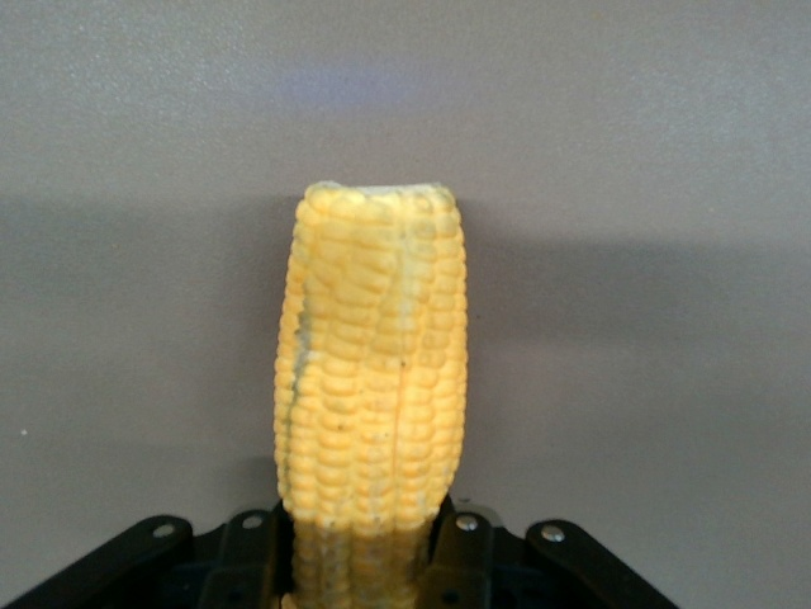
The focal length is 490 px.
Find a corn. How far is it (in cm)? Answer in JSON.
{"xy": [373, 329], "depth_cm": 10.4}
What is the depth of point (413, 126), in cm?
13.2
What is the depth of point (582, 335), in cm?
14.9
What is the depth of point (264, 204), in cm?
13.6
